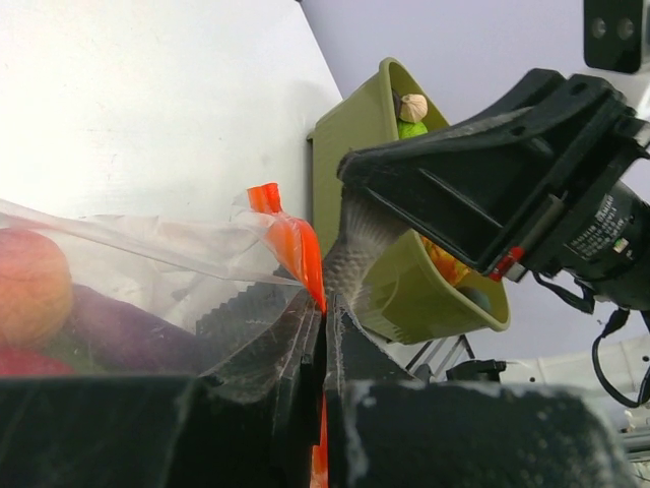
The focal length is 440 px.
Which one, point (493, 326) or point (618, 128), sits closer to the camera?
point (618, 128)

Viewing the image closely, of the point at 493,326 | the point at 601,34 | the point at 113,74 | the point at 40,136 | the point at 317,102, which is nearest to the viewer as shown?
the point at 601,34

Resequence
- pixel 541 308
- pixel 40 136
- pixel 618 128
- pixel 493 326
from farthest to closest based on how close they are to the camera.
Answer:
pixel 541 308 > pixel 493 326 > pixel 40 136 > pixel 618 128

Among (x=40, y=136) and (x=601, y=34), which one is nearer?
(x=601, y=34)

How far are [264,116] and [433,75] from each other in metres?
0.37

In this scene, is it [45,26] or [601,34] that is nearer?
[601,34]

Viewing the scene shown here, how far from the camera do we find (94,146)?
393mm

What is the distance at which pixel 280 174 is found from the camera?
1.977 ft

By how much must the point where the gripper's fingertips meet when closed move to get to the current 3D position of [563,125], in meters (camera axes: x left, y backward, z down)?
(-0.104, -0.040, -0.070)

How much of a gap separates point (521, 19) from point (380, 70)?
1.067ft

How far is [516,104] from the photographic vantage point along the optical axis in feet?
0.70

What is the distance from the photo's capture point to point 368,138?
21.78 inches

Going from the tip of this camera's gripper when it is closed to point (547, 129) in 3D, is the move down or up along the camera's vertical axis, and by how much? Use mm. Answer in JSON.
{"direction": "up", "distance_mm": 68}

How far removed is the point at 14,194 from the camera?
1.068 feet

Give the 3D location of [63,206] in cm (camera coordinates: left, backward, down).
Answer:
(20.5, -35.1, -2.9)

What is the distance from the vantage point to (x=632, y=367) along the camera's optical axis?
456 mm

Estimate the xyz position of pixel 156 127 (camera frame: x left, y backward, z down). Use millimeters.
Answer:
(172, -459, -119)

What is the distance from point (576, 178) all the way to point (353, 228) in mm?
106

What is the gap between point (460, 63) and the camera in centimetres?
79.3

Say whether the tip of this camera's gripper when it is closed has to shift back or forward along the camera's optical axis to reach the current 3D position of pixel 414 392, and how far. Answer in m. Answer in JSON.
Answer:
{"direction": "back", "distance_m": 0.116}

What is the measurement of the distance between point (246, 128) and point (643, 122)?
1.564 ft

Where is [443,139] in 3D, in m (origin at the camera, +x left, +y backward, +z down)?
(-0.055, -0.203, -0.048)

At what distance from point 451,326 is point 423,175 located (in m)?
0.40

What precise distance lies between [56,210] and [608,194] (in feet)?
1.22

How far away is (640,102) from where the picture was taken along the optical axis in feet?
0.65

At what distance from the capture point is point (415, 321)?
0.55 meters

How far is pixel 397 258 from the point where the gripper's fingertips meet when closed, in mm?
326
